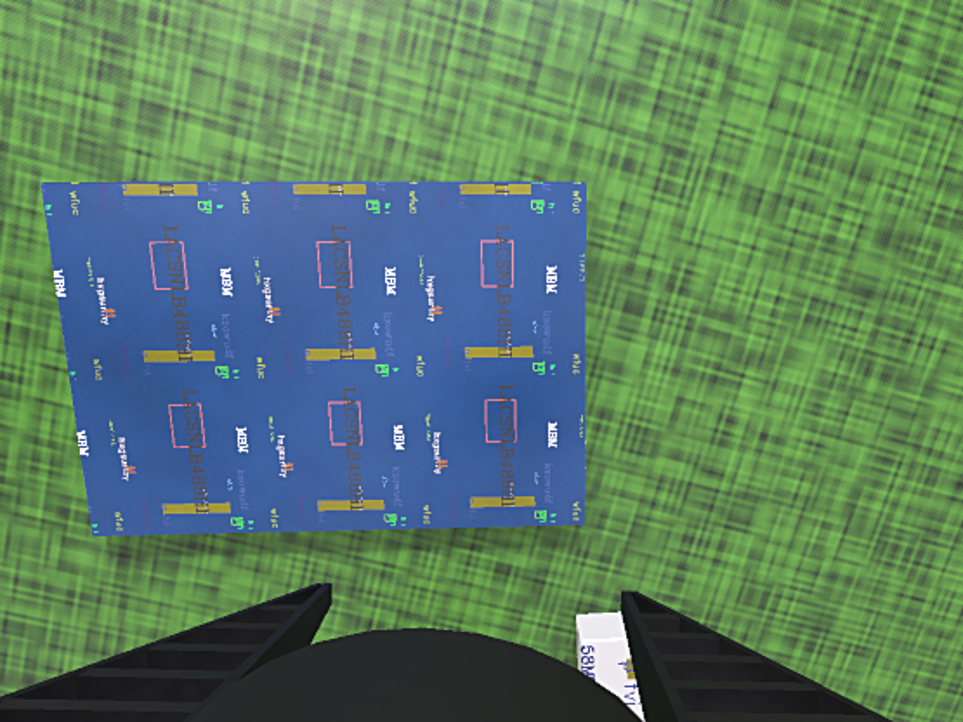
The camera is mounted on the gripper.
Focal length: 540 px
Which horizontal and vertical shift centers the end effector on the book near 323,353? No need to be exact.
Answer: Move 7 cm left and 4 cm up to align with the book near 323,353.
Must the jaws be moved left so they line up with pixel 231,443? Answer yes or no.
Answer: yes
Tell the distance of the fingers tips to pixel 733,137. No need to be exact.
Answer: Something like 20 cm.
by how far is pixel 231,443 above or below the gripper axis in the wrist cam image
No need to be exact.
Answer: You need 1 cm up.
